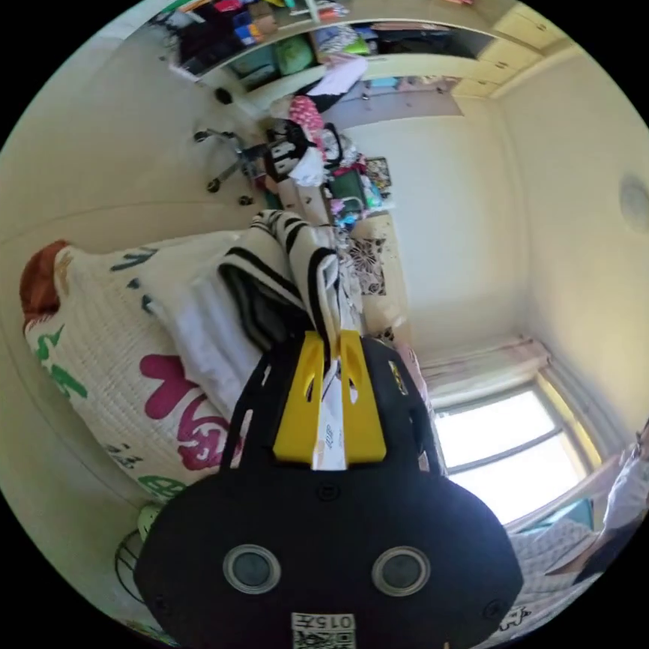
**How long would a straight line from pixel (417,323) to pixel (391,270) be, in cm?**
78 cm.

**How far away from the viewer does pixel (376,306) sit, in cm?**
237 cm.

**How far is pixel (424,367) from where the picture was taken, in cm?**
238 cm.

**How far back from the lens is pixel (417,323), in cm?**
253 cm.

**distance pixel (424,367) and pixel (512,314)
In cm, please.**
154 cm.

